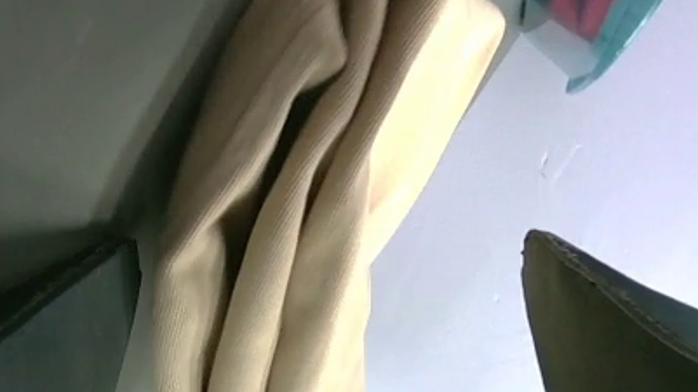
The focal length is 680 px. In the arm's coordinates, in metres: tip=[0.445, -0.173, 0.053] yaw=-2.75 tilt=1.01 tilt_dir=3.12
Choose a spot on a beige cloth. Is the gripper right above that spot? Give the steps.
Beige cloth: at (352, 67)
Where the gripper would land: (324, 247)
Gap right in the picture: about 0.027 m
Gap up in the picture: about 0.030 m
Picture right, in the arm's axes = (cos(yaw), sin(yaw)) = (cos(-2.75), sin(-2.75)) = (-0.924, -0.382)
Picture up, in the arm's axes = (-sin(yaw), cos(yaw)) = (0.382, -0.924)
Move = gap right * picture right + gap up * picture up = 0.027 * (-0.924, -0.382) + 0.030 * (0.382, -0.924) = (-0.013, -0.038) m
New position = tip + move = (0.445, -0.173) + (-0.013, -0.038) = (0.432, -0.211) m
Distance to move = sqrt((-0.013)^2 + (-0.038)^2) = 0.040 m
Lined up (within 0.02 m)? 0.040 >= 0.02, so no
